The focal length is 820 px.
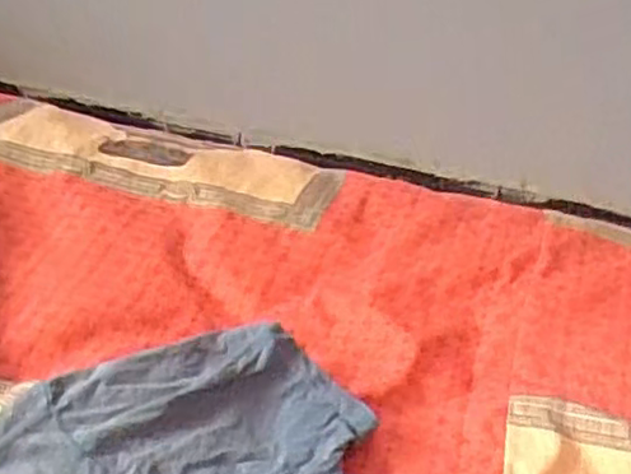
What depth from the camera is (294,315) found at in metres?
0.693

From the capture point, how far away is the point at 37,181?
2.622 ft

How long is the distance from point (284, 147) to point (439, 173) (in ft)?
1.048

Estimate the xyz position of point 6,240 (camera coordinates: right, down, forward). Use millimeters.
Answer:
(-274, 3, 728)

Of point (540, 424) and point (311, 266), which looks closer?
point (540, 424)

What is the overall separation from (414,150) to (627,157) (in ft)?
1.251

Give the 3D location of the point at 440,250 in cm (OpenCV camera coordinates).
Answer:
(11.6, 1.2, 75.9)

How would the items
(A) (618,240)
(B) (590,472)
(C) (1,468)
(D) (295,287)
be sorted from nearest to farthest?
(C) (1,468) < (B) (590,472) < (D) (295,287) < (A) (618,240)

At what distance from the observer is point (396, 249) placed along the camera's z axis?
74.2 centimetres

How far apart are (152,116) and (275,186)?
1.010 m

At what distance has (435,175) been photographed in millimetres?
1633

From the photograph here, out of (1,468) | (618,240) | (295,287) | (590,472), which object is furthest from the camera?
(618,240)

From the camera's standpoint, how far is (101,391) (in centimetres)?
58.6

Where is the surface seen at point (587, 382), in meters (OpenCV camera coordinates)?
(0.219, 0.118, 0.661)

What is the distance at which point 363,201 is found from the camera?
0.823m

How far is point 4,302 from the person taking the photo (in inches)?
25.95

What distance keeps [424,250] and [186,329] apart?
0.229 m

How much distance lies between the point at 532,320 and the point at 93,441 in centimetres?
37.2

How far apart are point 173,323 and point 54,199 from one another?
0.195m

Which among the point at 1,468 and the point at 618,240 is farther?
the point at 618,240

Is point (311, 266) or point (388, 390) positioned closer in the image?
point (388, 390)

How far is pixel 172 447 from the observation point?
0.560 m

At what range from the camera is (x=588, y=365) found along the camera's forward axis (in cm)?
67.4
